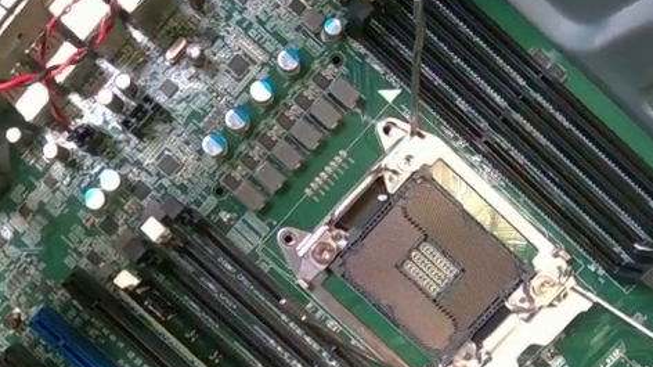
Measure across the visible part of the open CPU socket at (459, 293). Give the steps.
Physical size ~ 8.7 cm
Edge pixels: (351, 193), (523, 352)
Apparent size = sqrt((523 - 351)**2 + (352 - 193)**2) = 234 px
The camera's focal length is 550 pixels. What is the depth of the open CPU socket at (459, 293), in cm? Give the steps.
Depth = focal length * physical size / apparent size = 550 * 8.7 / 234 = 20.4 cm
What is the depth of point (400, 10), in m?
0.203
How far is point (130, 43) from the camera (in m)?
0.210
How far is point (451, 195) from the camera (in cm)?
20.6
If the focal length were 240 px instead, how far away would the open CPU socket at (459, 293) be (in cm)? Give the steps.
Depth = focal length * physical size / apparent size = 240 * 8.7 / 234 = 8.9 cm
